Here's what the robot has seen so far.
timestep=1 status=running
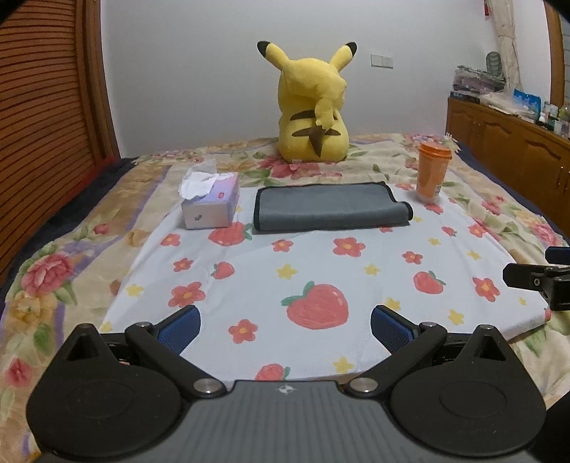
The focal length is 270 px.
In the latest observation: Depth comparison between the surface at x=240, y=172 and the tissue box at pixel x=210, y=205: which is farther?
The surface at x=240, y=172

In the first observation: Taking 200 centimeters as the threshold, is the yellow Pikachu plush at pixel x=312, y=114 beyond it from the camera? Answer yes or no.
No

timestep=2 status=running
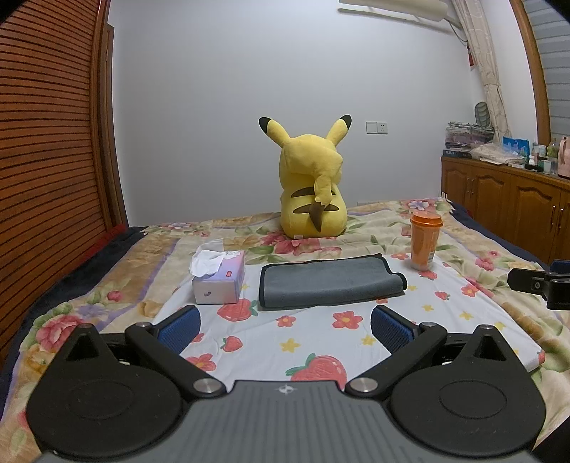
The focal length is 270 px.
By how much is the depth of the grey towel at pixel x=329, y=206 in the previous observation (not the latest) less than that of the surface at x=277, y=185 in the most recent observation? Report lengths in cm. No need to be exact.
133 centimeters

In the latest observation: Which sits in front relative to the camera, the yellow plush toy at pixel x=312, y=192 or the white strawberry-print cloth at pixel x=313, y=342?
The white strawberry-print cloth

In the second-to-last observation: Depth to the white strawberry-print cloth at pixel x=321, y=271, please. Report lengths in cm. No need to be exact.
37 centimeters

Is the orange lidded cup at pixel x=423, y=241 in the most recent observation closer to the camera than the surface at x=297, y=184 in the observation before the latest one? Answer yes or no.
Yes

